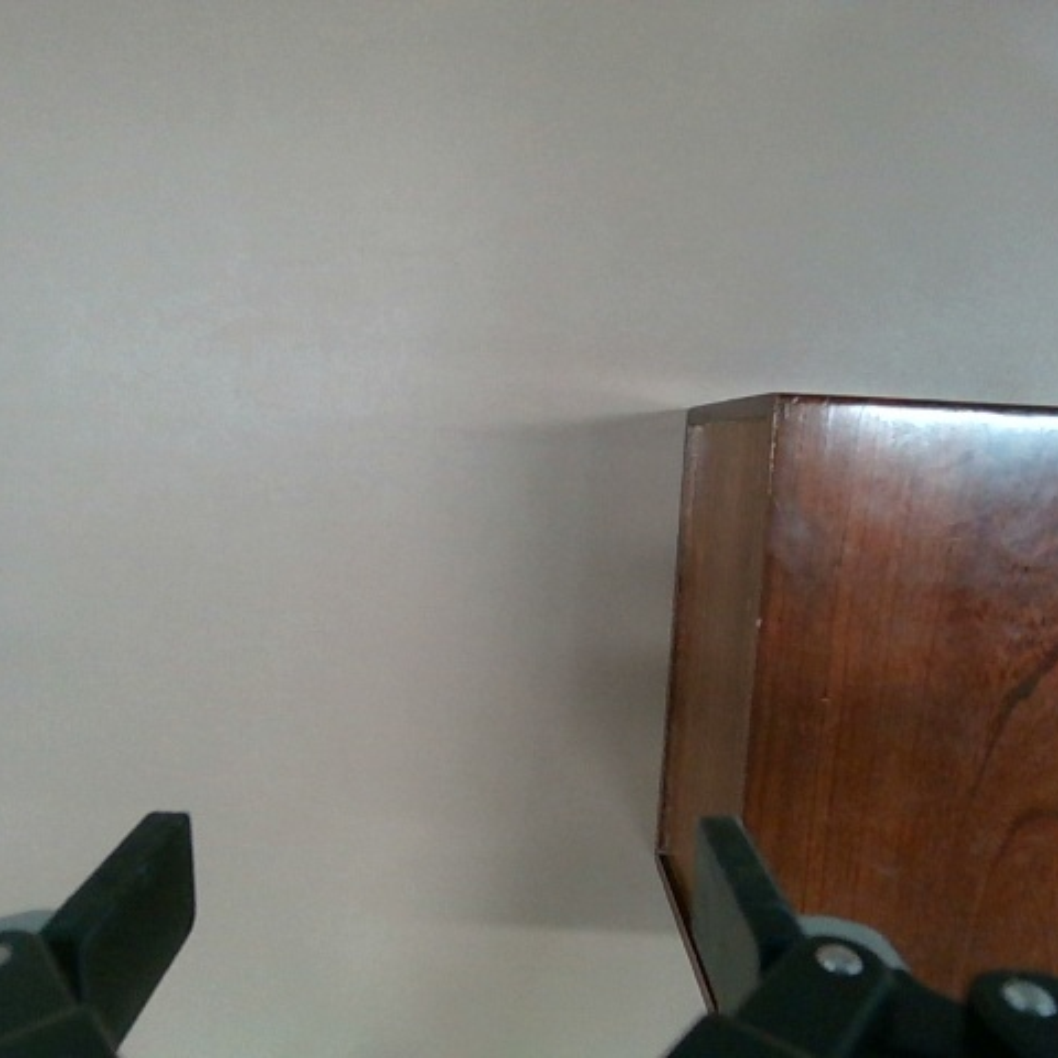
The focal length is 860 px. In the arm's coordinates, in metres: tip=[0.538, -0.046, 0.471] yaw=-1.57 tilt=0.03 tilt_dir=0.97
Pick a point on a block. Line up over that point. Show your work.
Block: at (933, 644)
Spot straight below the gripper: (497, 575)
Gap right in the image ≈ 0.223 m
Gap up in the image ≈ -0.014 m
Image right, in the arm's axes = (cos(yaw), sin(yaw)) = (cos(-1.57), sin(-1.57)) = (0.001, -1.000)
Image up, in the arm's axes = (-sin(yaw), cos(yaw)) = (1.000, 0.001)
Move = gap right × image right + gap up × image up = 0.223 × (0.001, -1.000) + (-0.014) × (1.000, 0.001) = (-0.014, -0.223) m
Target = tip + move = (0.538, -0.046) + (-0.014, -0.223) = (0.524, -0.269) m
Length of the move = √((-0.014)² + (-0.223)²) = 0.223 m
Lined up before the move (within 0.02 m)? 0.223 ≥ 0.02, so no
